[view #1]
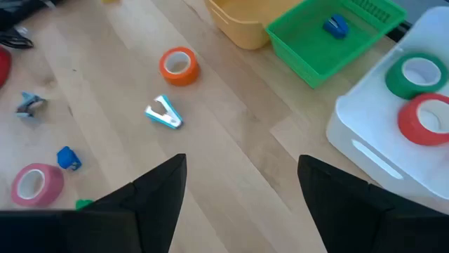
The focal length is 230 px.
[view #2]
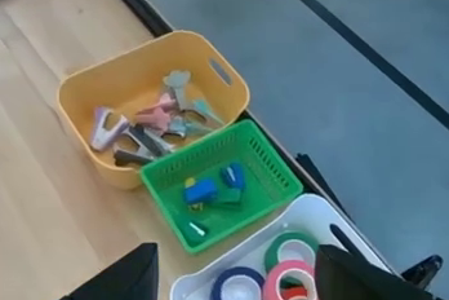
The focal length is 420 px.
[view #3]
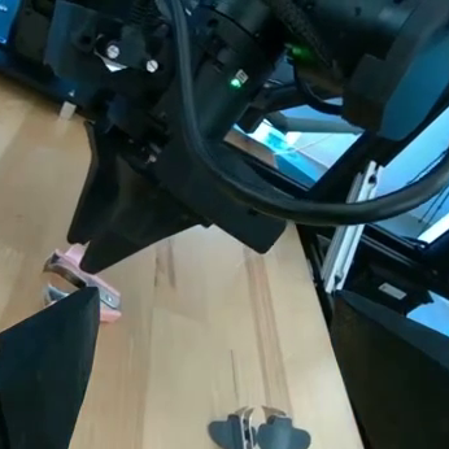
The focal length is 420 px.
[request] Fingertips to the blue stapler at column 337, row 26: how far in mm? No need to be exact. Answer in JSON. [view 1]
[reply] {"value_mm": 335}
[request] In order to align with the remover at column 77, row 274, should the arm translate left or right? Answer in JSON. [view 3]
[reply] {"value": "left"}
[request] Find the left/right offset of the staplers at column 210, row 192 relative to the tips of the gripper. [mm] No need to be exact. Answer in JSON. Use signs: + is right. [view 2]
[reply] {"right_mm": -1}
